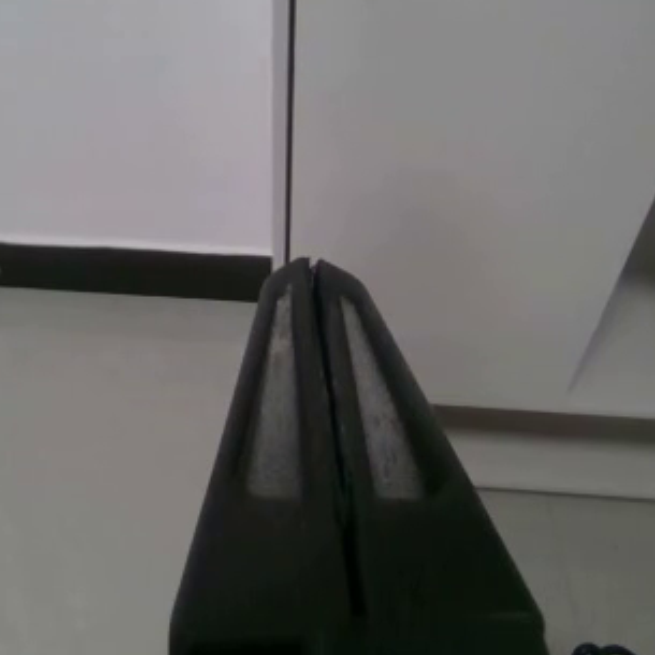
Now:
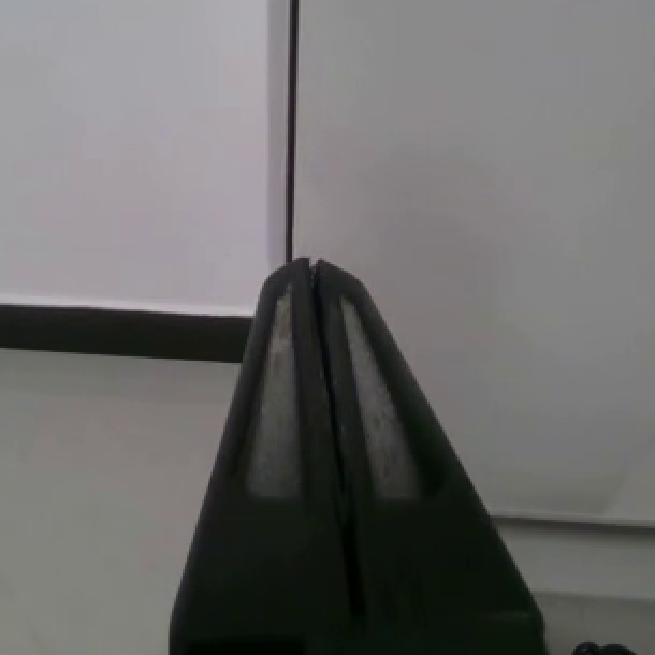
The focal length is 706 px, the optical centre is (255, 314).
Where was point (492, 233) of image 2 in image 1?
[456, 128]
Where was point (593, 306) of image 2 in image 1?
[542, 195]
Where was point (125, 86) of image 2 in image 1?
[146, 37]
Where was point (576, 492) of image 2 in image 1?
[539, 380]
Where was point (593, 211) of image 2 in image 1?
[537, 108]
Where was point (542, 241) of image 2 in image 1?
[497, 135]
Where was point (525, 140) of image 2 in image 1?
[479, 45]
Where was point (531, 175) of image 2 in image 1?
[485, 75]
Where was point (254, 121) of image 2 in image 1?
[260, 68]
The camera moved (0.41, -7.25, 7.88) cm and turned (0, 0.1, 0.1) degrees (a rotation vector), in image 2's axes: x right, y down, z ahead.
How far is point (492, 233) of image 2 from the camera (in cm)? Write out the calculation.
In image 1: (456, 128)
Lens distortion: small
Corrected for the turn = (456, 128) rotated by (0, -0.1, -0.1) degrees = (454, 128)
Parallax in y = 128 - 233 = -105 px
Pixels from centre = 128 - 314 = -186 px
Depth = (focal length * move down - pixels from centre * move ahead) / parallax = (706 * (-7.25) - (-186) * 7.88) / (-105) = (-5118.5 - (-1465.68)) / (-105) = -3652.82 / (-105) = 34.8 cm
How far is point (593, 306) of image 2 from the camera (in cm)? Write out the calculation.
In image 1: (542, 195)
Lens distortion: small
Corrected for the turn = (542, 195) rotated by (0, -0.1, -0.1) degrees = (540, 195)
Parallax in y = 195 - 306 = -111 px
Pixels from centre = 195 - 314 = -119 px
Depth = (focal length * move down - pixels from centre * move ahead) / parallax = (706 * (-7.25) - (-119) * 7.88) / (-111) = (-5118.5 - (-937.72)) / (-111) = -4180.78 / (-111) = 37.7 cm
